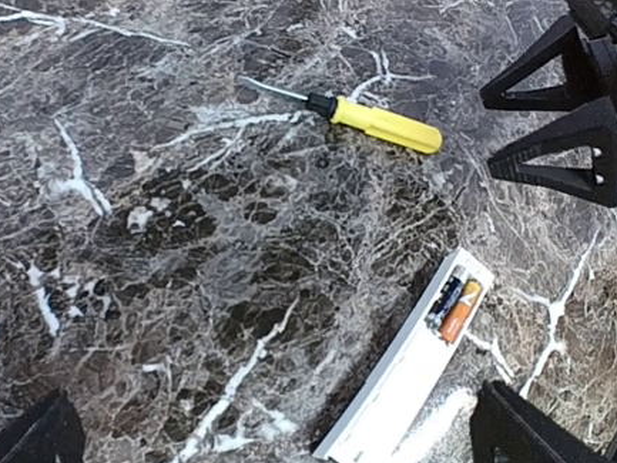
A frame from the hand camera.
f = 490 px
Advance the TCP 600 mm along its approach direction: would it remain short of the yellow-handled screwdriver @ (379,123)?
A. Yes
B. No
B

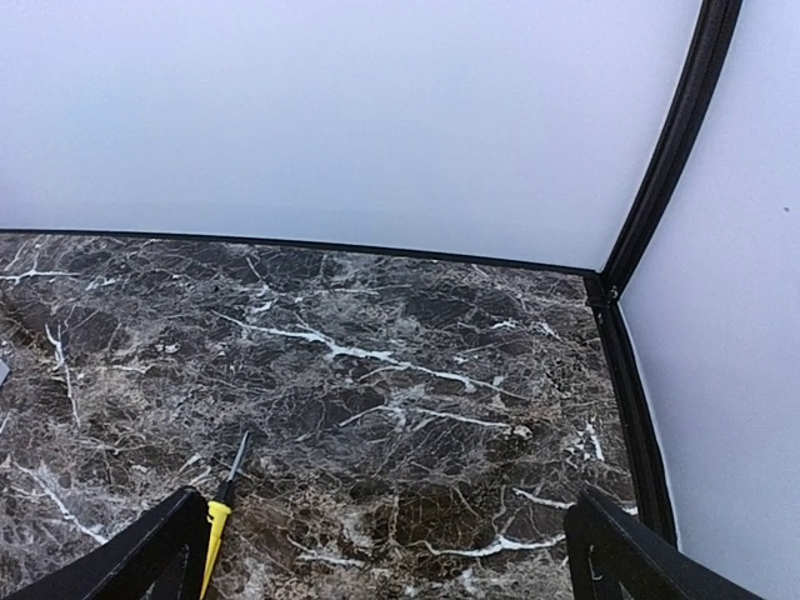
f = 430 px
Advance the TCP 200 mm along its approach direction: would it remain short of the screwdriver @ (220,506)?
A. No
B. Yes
A

